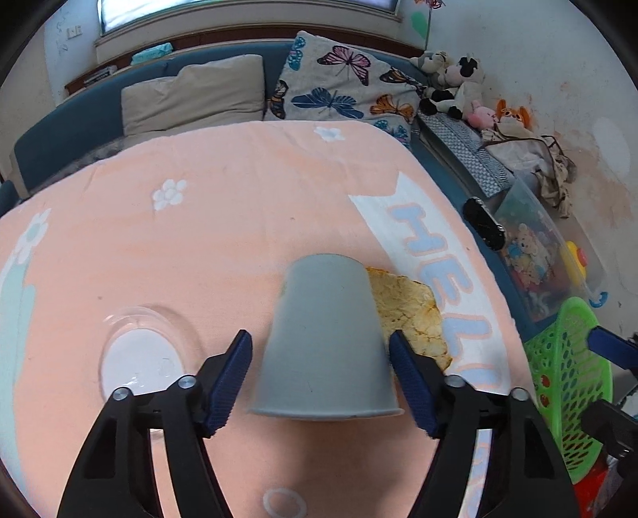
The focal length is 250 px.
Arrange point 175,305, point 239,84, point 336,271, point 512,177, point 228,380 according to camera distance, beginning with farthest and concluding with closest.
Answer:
point 239,84
point 512,177
point 175,305
point 336,271
point 228,380

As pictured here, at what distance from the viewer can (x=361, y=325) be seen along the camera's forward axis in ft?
0.358

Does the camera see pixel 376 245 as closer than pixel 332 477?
No

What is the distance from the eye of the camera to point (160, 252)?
0.574 ft

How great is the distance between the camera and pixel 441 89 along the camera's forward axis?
31.10 inches

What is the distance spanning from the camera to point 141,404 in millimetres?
60

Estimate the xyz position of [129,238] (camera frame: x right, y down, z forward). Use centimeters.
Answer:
(-17.4, -3.0, 17.6)

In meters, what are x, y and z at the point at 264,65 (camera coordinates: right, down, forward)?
(-0.204, -0.786, 0.677)

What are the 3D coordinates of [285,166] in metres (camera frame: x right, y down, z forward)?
(-0.035, -0.112, 0.245)

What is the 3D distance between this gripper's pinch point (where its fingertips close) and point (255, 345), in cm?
4.8

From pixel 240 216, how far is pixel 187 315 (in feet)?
0.315

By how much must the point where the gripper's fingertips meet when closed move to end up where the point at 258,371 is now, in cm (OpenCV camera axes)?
(-3.8, 2.9, 1.2)

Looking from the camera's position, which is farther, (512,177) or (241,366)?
(512,177)

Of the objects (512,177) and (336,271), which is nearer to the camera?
(336,271)

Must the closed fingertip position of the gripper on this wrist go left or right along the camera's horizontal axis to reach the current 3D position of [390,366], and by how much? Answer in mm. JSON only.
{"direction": "right", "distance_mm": 34}

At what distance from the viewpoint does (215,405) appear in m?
0.067

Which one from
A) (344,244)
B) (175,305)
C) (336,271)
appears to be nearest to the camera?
(336,271)

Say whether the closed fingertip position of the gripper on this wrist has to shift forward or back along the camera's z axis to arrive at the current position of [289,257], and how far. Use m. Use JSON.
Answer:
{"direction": "forward", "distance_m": 0.058}

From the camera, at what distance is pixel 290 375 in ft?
0.301

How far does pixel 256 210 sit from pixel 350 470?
0.706 feet

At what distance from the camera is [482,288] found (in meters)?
0.199

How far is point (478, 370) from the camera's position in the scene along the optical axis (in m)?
0.158

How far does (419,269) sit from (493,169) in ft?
2.553

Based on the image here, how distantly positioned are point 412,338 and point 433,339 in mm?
16

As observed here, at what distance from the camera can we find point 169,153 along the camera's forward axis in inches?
9.56

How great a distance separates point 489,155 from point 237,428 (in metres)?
1.002

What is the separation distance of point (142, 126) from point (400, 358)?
3.458 ft
